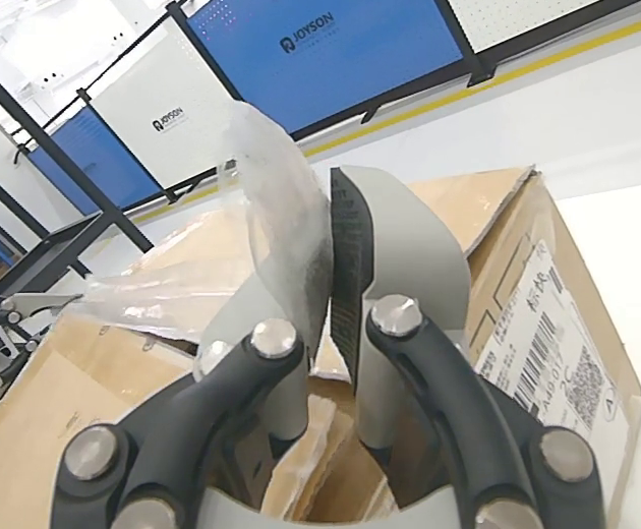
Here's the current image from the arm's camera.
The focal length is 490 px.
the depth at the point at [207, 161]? Close to 3.4 m.
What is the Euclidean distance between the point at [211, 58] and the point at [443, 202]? Around 2.9 m, point to point.
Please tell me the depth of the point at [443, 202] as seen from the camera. It's 0.2 m away.
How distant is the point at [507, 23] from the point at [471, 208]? The distance is about 2.3 m.
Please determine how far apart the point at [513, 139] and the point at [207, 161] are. I'd say 2.2 m.
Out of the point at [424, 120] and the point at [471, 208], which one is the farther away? It's the point at [424, 120].
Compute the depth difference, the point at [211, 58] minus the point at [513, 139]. My estimate is 1.1 m.
